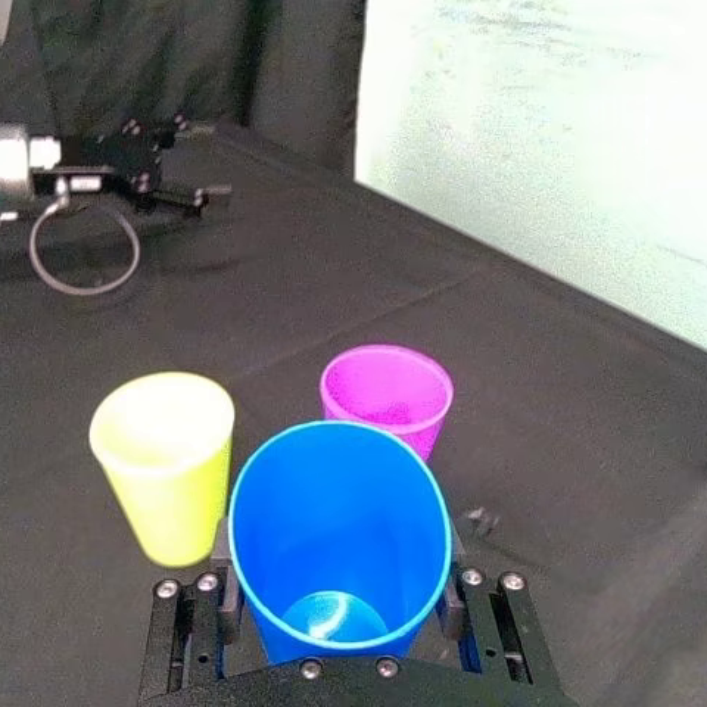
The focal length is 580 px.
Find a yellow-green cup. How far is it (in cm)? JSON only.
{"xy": [162, 430], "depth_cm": 28.5}
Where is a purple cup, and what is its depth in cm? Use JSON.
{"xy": [385, 386], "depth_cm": 32.2}
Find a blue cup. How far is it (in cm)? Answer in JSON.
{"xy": [339, 519], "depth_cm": 18.9}
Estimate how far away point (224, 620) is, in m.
0.152
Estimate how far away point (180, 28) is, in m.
0.827
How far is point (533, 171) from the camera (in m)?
0.809
